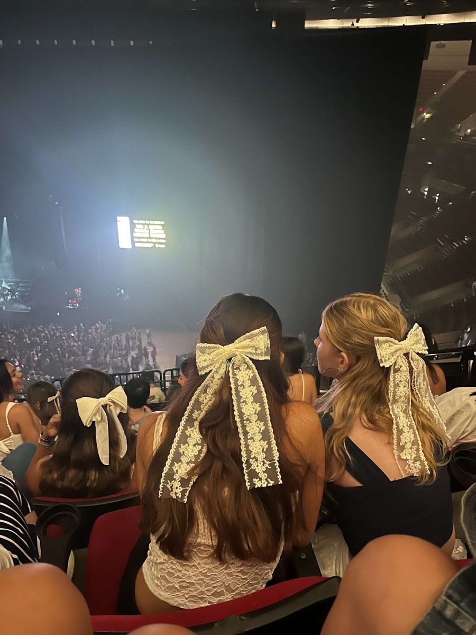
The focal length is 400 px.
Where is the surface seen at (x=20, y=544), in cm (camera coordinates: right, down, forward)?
(-49, 51, 89)

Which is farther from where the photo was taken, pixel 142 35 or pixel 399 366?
pixel 142 35

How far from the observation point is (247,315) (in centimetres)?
106

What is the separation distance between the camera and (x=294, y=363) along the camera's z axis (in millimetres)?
2570

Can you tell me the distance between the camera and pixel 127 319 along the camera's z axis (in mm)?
6445

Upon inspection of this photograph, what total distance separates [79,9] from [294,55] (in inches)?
93.6

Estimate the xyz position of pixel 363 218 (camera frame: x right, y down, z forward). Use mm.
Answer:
(1790, -1406, 5664)

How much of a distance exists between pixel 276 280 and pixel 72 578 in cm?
534

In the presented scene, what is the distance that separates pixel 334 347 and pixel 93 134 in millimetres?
5250

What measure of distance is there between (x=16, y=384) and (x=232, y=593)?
92.0 inches

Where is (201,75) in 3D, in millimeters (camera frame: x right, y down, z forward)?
(-443, -2959, 4859)

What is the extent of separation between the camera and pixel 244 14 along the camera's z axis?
13.4 feet

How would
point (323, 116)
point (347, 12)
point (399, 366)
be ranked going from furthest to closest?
1. point (323, 116)
2. point (347, 12)
3. point (399, 366)

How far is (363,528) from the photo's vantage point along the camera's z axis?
3.69 feet

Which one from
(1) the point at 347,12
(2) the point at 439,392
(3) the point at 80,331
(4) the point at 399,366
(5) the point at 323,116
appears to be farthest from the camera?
(3) the point at 80,331

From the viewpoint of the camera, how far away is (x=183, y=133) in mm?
5316

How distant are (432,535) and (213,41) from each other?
519 centimetres

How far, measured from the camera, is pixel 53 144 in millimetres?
5477

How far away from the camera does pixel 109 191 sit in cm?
576

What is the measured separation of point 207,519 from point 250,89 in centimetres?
520

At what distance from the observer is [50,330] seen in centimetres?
611

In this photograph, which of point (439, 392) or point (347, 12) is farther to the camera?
point (347, 12)

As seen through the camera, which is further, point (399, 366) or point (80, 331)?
point (80, 331)
